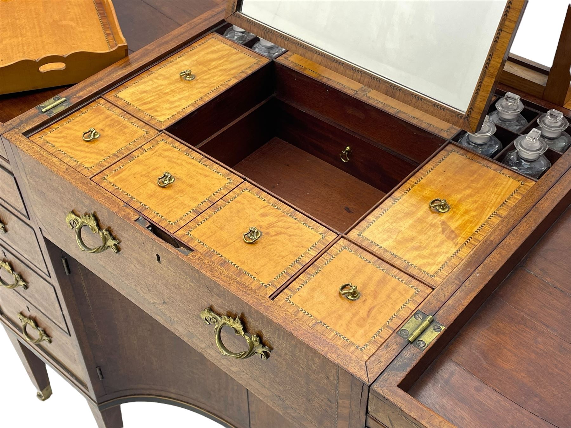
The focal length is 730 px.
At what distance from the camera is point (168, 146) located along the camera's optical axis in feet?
4.80

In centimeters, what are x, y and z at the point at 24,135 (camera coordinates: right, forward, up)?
(-54, 149, 16)

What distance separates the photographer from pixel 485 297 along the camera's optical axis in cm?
126

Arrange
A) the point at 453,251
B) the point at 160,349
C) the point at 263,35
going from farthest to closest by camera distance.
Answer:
the point at 160,349 → the point at 263,35 → the point at 453,251

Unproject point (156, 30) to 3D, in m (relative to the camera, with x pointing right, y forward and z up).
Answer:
(-0.32, 1.81, 0.46)

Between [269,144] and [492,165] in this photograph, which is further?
[269,144]

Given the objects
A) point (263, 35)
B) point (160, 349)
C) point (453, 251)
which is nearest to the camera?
point (453, 251)

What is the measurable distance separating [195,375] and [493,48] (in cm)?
128

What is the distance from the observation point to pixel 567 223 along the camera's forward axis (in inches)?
55.1

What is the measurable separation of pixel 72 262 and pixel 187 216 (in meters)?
0.59

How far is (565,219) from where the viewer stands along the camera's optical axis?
1406 millimetres

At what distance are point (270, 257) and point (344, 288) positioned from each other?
147 millimetres

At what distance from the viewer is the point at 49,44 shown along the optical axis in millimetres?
1724

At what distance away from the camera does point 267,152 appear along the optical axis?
1.71 m

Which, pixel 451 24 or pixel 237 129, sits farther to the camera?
pixel 237 129

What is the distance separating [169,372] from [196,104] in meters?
0.96

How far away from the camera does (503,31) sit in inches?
49.4

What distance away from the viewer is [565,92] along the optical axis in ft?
4.85

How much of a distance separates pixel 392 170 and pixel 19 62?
2.75 feet

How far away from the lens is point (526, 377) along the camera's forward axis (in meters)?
1.16

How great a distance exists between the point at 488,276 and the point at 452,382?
0.19 meters

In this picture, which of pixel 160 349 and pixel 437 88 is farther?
pixel 160 349

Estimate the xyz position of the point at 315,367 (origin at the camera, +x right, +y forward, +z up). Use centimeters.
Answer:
(5, 117, -25)
